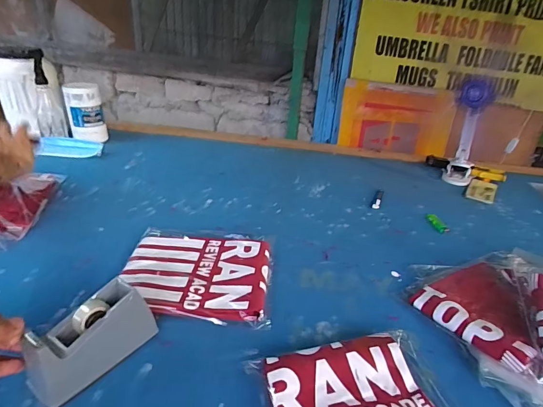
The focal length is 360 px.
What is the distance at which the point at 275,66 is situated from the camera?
1.485 meters

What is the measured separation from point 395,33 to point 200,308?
3.951 feet

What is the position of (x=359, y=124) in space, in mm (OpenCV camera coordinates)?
(352, -315, 1413)

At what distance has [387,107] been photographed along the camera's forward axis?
1.363 metres

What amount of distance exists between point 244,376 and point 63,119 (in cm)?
99.9

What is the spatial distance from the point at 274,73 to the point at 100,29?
70.7cm

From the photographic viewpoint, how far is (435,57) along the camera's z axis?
4.277 ft

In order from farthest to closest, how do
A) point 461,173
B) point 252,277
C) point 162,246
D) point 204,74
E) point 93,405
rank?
point 204,74 → point 461,173 → point 162,246 → point 252,277 → point 93,405

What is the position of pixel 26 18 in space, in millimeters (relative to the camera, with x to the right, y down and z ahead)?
(-957, -726, 1528)

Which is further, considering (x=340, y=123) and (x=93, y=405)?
(x=340, y=123)

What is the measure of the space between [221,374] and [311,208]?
0.508 meters

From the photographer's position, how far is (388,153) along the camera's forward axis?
53.34 inches

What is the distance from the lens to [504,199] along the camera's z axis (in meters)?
1.009

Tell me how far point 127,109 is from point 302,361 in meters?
1.391

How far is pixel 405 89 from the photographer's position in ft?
4.415

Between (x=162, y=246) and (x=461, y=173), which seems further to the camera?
(x=461, y=173)

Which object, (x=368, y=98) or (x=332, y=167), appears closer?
(x=332, y=167)

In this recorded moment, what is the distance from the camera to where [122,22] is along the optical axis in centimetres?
148.7

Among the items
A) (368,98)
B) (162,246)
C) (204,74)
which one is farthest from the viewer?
(204,74)

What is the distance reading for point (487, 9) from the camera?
121.3 centimetres

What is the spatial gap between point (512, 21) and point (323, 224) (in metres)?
1.078

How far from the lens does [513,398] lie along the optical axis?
0.451 m

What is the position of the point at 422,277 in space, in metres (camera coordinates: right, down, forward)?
(0.287, 0.141, 0.667)
